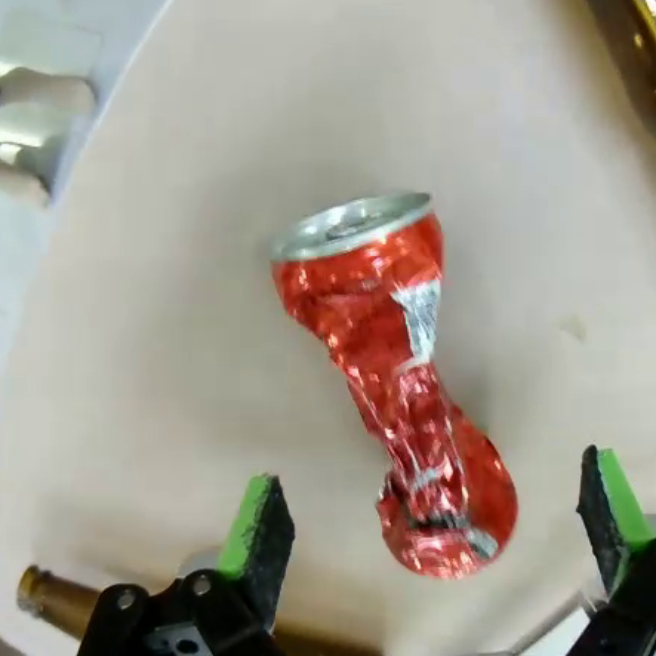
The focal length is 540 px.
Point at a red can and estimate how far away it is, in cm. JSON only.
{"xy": [391, 379], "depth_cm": 14.9}
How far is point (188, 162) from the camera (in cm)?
16.6
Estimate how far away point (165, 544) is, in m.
0.218
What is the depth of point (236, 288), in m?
0.182
